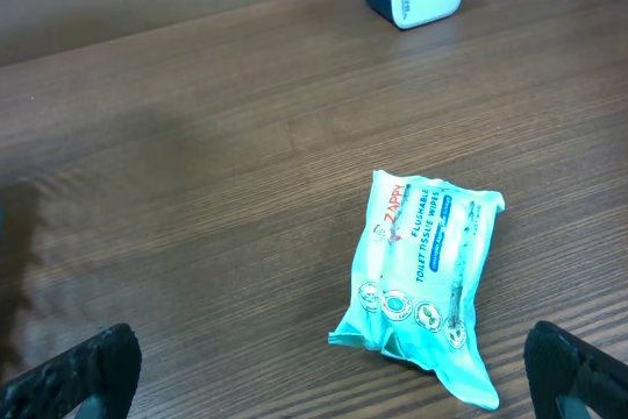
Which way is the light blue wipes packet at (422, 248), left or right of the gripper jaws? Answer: right
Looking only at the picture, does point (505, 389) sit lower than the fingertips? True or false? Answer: true
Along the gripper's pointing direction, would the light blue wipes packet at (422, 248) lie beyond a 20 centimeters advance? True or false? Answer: false
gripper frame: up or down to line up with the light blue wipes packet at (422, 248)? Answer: down
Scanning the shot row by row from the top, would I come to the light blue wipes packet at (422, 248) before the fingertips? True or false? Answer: true
